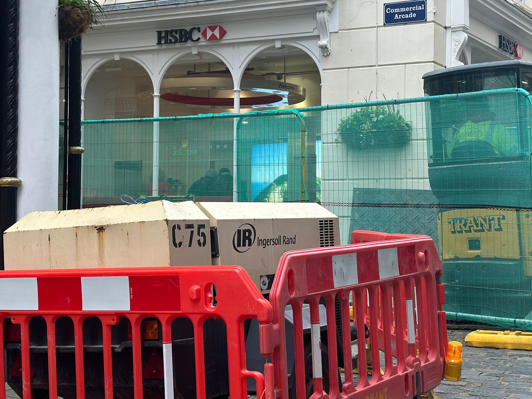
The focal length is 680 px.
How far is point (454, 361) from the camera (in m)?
4.54
